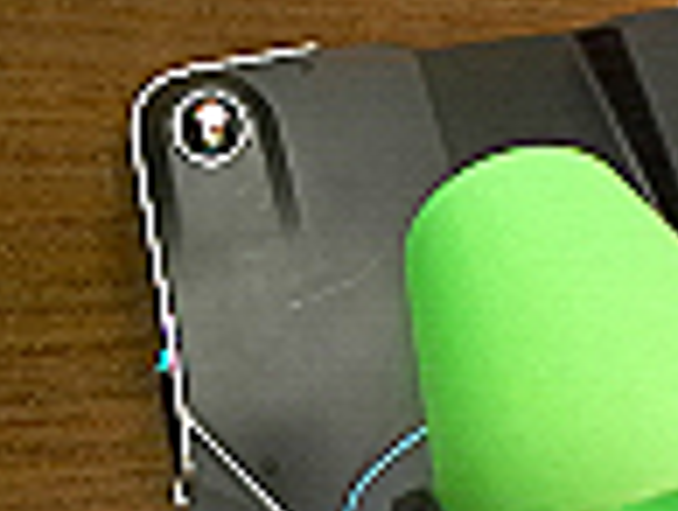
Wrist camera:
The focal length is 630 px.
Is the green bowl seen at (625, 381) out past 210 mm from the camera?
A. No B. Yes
A.
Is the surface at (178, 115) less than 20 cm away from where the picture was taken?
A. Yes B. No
B.
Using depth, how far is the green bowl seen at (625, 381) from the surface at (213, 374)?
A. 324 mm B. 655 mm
A.
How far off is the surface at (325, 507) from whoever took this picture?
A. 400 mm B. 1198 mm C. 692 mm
A.
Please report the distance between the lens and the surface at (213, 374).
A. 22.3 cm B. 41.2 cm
B.
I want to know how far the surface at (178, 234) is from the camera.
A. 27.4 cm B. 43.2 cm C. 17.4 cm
B.
